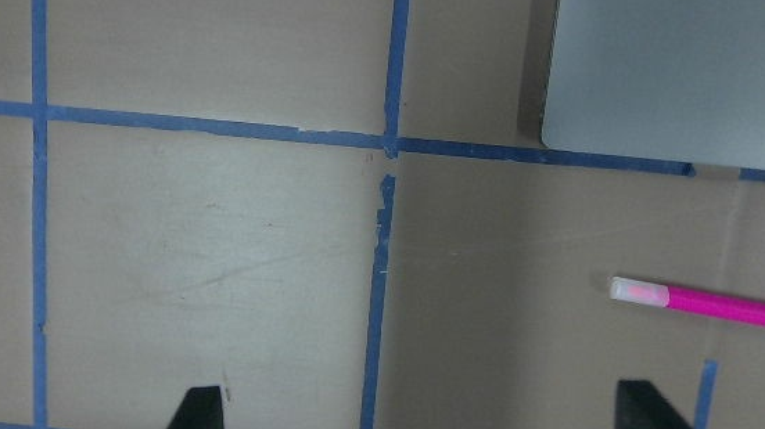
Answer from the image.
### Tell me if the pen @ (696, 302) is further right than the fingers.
Yes.

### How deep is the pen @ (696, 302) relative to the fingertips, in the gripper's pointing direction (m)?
0.274 metres.

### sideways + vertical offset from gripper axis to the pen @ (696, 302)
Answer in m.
0.212 metres to the right and 0.066 metres down.

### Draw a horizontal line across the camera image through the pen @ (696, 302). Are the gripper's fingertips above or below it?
Below.

